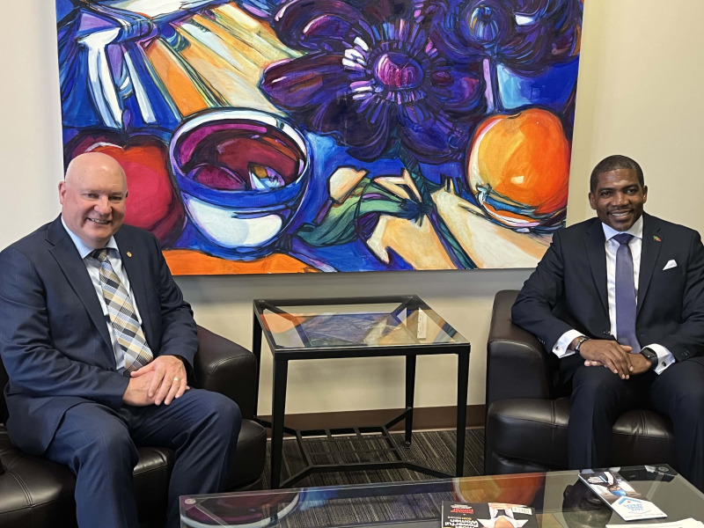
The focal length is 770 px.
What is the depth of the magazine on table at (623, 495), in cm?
229.3
